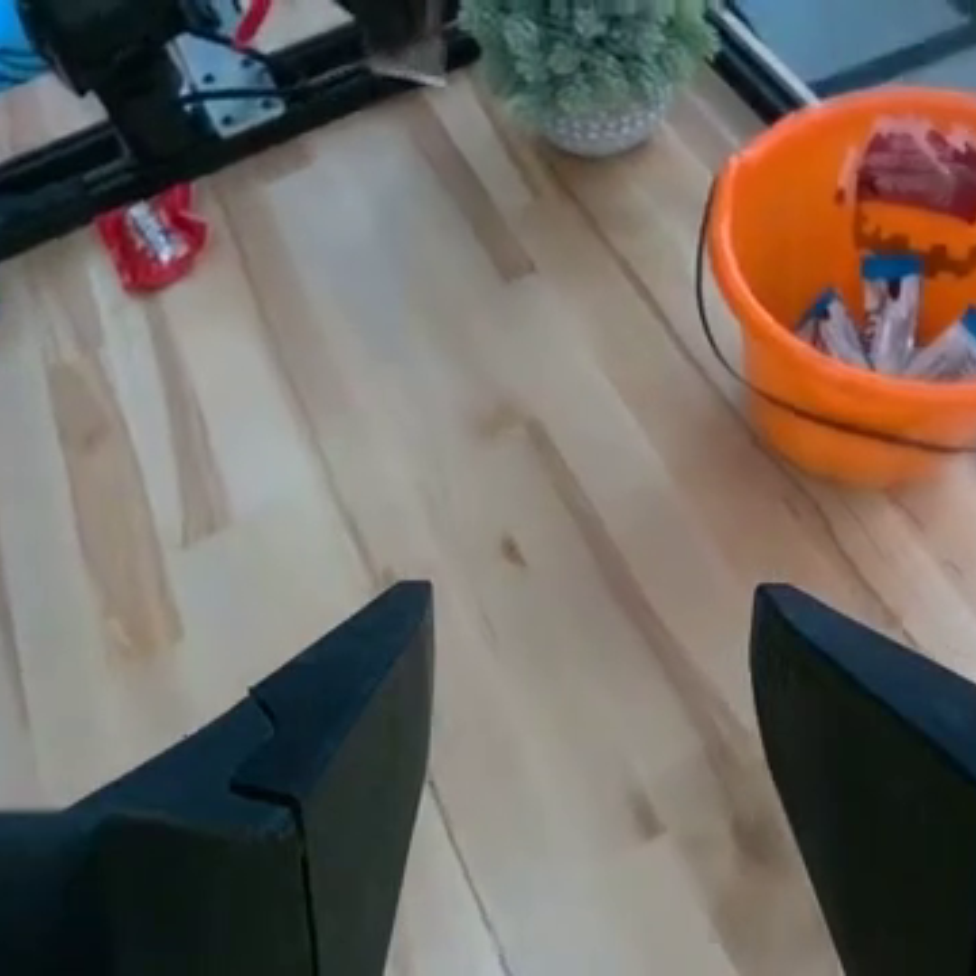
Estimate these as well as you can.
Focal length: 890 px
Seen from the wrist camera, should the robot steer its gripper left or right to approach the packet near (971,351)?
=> Right
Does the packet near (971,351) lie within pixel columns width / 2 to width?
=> Yes
